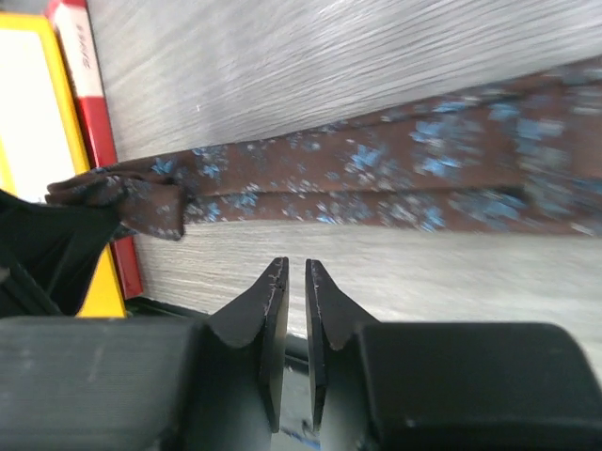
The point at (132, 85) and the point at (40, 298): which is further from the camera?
The point at (132, 85).

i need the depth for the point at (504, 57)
14.6 cm.

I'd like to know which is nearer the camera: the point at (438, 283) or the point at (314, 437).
The point at (438, 283).

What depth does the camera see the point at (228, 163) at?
23.2 cm.

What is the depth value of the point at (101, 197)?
21.5 cm.

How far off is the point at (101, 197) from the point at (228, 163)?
7.7 cm.

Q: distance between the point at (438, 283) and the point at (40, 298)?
18.4 cm.

